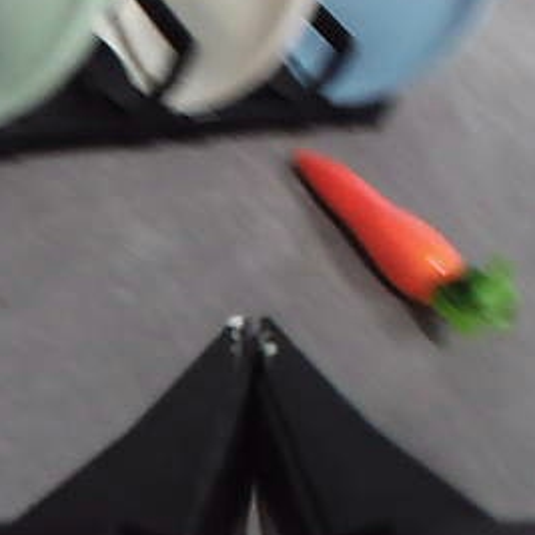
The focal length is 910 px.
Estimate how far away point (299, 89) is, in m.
0.67
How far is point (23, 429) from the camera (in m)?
0.39
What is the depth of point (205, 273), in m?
0.51
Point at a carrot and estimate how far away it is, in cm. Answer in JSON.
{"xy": [407, 249], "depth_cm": 54.7}
